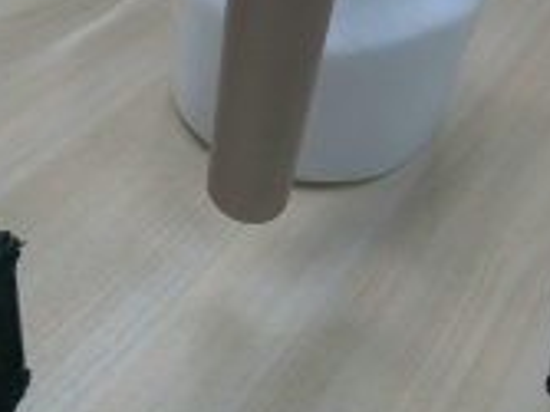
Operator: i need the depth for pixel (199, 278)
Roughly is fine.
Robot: 17 cm
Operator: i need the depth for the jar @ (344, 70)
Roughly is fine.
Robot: 16 cm
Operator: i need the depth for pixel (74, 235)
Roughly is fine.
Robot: 17 cm
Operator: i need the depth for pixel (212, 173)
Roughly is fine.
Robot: 15 cm
